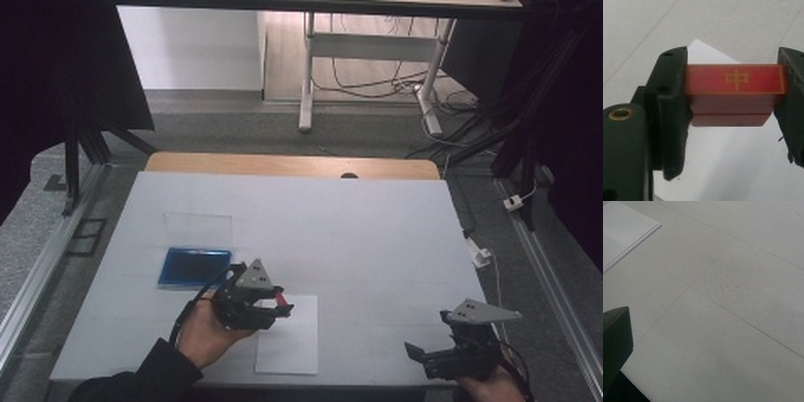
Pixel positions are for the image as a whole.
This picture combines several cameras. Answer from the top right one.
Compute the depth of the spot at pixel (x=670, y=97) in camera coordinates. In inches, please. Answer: It's 3 in away.
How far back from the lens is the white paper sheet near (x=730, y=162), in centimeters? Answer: It's roughly 18 cm from the lens.
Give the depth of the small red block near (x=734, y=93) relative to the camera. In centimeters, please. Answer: 8 cm from the camera.
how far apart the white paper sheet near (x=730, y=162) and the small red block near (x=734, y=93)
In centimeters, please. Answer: roughly 11 cm
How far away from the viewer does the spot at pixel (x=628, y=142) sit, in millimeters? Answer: The depth is 63 mm.
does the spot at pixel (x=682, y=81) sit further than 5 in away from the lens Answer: nope
